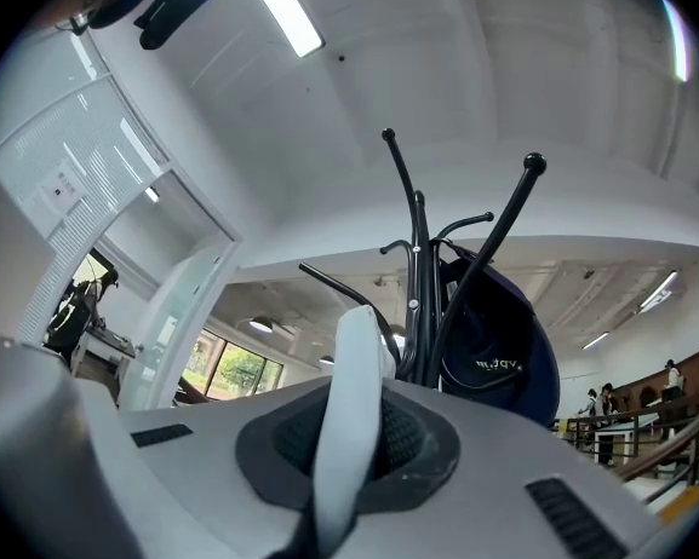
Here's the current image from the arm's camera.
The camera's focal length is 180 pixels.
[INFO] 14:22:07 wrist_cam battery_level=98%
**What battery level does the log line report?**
The log line reports a battery level of 98%.

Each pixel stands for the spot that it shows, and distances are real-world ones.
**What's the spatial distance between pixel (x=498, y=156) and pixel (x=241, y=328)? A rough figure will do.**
Just about 569 cm.

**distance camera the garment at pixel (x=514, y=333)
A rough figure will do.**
The garment at pixel (x=514, y=333) sits about 18 cm away.

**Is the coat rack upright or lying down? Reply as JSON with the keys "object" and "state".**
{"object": "coat rack", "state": "upright"}

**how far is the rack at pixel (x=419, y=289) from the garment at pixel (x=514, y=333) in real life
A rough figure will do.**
The distance is about 14 cm.

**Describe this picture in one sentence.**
A wide-angle view looks up past a grey device at a black coat rack with a dark blue item hanging on it, in a white-ceilinged indoor space with a glass door and people in the background.

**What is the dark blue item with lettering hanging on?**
The black coat rack

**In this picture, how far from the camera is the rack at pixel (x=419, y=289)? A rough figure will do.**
Somewhere near 22 cm.

